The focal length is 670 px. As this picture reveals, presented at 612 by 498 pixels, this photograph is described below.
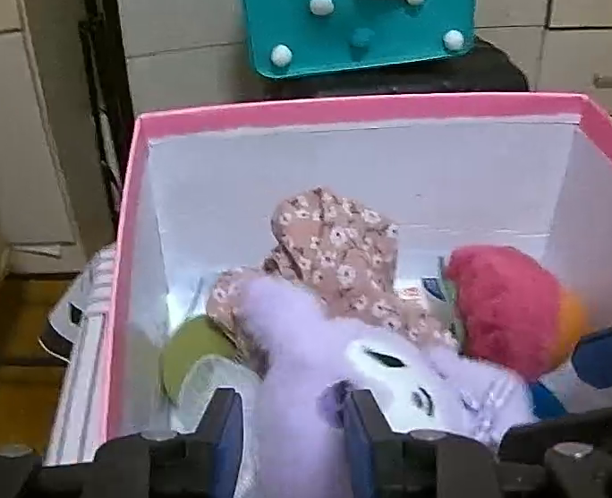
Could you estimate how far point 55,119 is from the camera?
1.10 meters

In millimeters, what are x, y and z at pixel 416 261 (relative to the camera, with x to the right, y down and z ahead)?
(53, 6, 321)

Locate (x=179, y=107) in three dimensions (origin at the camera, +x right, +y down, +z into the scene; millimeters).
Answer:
(-192, -217, 993)

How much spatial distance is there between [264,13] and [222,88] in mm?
260

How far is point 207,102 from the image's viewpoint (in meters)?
1.00

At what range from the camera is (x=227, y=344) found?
24.2cm

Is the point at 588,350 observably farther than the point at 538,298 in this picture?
No

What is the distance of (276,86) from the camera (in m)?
0.85

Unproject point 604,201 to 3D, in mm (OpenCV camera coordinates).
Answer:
(129, -21, 269)

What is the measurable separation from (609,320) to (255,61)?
607mm

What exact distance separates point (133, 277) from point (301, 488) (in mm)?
99

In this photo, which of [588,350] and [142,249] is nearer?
[588,350]

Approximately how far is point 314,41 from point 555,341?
0.61 metres

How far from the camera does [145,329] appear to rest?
0.737 feet

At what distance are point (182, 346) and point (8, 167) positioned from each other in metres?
1.01

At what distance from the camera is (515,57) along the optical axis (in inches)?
41.67

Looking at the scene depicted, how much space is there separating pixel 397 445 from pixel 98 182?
1.26 meters

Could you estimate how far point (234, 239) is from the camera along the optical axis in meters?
0.30

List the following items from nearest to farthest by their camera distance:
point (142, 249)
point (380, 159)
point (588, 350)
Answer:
point (588, 350) → point (142, 249) → point (380, 159)

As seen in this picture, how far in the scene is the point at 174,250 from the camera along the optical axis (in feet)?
0.99

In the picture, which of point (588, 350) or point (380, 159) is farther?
point (380, 159)

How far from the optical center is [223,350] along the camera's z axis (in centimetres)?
23.9

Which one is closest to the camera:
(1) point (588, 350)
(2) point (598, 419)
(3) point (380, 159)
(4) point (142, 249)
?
(2) point (598, 419)
